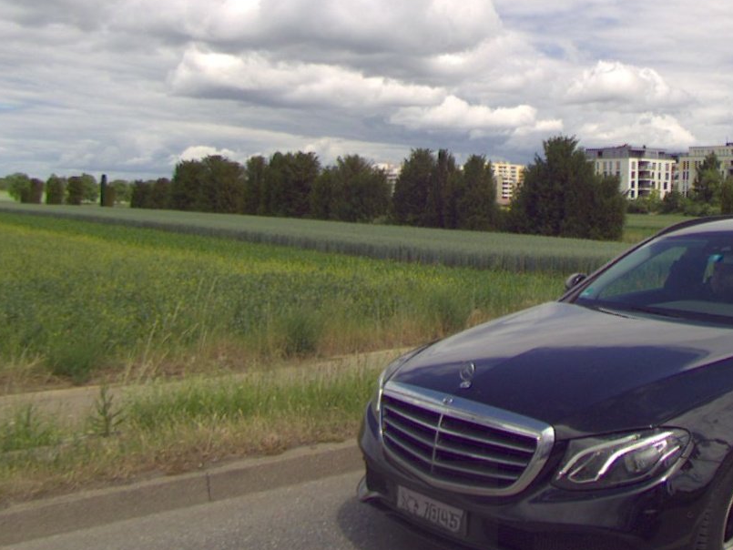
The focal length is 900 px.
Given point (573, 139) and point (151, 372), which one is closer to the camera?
point (151, 372)

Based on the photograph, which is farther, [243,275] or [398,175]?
[398,175]

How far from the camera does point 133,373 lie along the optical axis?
1213 cm

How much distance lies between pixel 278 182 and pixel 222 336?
6137cm

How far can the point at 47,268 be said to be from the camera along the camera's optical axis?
2034 centimetres

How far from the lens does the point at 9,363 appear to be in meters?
11.8

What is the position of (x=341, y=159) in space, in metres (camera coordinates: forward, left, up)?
(65.12, 1.63, 8.01)

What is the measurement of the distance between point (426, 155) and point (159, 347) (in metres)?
46.3

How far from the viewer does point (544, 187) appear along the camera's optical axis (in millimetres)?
46898

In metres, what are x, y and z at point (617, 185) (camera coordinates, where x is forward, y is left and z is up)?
(44.40, -12.71, 4.36)

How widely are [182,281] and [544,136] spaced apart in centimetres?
3438

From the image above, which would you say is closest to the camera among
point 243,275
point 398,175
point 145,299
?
point 145,299

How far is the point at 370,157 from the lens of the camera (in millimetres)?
65869

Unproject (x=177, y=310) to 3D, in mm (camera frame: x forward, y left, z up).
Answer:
(14052, 2823, -486)

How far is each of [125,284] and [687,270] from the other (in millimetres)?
12363

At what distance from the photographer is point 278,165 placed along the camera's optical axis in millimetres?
74546

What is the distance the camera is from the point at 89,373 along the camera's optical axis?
11907mm

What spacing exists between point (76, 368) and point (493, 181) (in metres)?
43.2

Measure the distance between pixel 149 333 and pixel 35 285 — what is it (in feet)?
17.3

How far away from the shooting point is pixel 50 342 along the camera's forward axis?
11.8 meters

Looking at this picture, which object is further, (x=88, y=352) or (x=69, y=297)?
(x=69, y=297)

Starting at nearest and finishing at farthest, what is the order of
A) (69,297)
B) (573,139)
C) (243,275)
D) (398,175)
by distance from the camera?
(69,297), (243,275), (573,139), (398,175)

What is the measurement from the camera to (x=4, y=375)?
11.6 m
